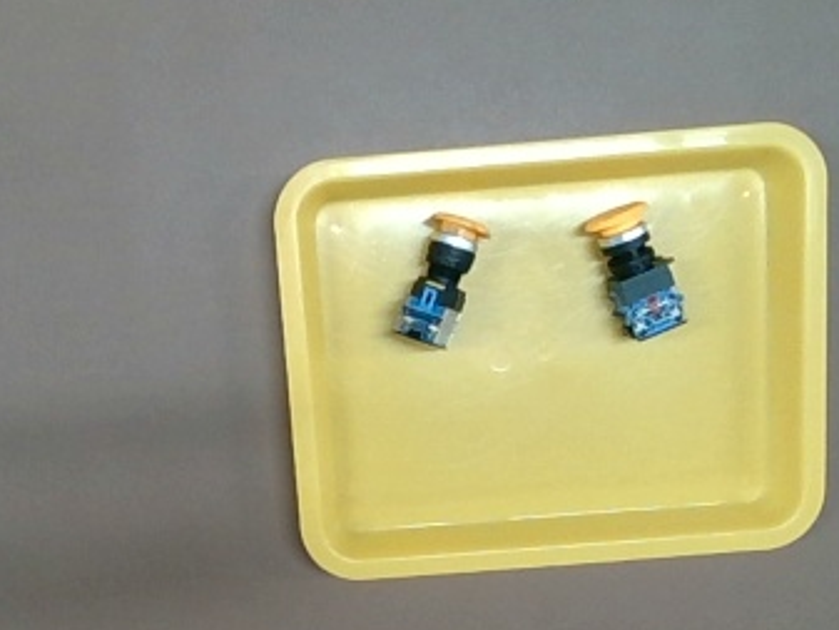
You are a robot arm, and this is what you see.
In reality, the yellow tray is 0.331 m wide.
